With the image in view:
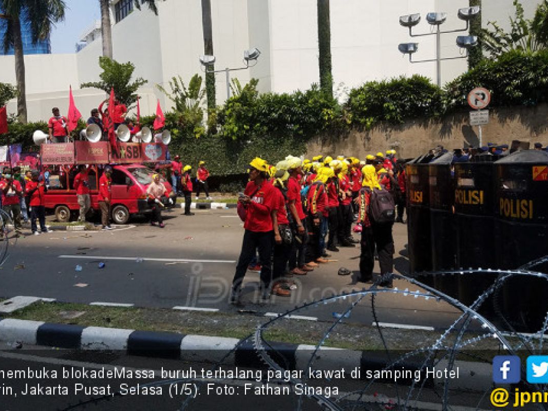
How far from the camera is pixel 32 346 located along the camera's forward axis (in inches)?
237

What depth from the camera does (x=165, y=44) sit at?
3230 cm

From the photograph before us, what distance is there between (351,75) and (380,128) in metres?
9.19

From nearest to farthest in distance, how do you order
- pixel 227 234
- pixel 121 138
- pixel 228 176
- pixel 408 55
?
pixel 227 234, pixel 121 138, pixel 228 176, pixel 408 55

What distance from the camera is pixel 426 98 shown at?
69.1 ft

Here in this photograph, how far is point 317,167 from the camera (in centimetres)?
1055

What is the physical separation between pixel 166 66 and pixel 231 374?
29616mm

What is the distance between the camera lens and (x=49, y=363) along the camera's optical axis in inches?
213

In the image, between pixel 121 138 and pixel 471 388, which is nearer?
pixel 471 388

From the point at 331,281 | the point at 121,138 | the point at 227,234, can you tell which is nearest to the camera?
the point at 331,281

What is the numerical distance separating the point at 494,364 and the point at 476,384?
148 cm

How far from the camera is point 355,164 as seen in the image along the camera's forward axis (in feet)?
45.4

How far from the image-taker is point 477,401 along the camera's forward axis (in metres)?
4.38

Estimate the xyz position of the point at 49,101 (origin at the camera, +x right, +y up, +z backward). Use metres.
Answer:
(-14.68, 6.77, -35.57)

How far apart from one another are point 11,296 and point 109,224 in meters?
7.81

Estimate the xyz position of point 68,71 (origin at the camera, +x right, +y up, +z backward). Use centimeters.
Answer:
(-1784, 1162, -4724)

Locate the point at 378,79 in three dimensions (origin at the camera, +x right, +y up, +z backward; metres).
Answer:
(5.76, 6.94, -30.15)

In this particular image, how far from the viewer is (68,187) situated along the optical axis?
17.4 m

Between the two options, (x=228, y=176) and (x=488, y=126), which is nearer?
(x=488, y=126)

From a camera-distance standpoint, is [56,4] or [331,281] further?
[56,4]

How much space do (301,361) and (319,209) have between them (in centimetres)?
482

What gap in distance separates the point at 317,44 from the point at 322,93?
28.2ft

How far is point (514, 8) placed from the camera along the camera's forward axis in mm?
26525
